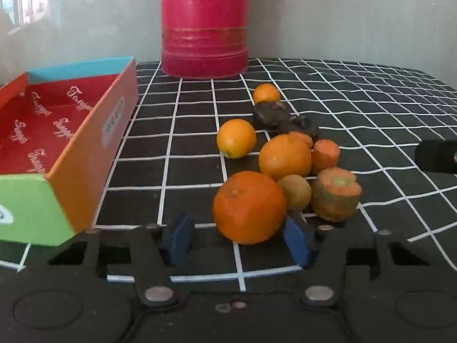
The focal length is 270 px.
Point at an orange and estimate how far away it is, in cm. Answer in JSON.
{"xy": [249, 206], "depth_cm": 14.2}
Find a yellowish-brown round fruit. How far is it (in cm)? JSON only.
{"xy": [296, 187], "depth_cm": 17.0}
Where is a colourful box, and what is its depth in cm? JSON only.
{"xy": [37, 149], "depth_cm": 22.4}
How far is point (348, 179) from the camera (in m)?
0.177
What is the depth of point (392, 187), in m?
0.204
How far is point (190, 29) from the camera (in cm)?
37.4
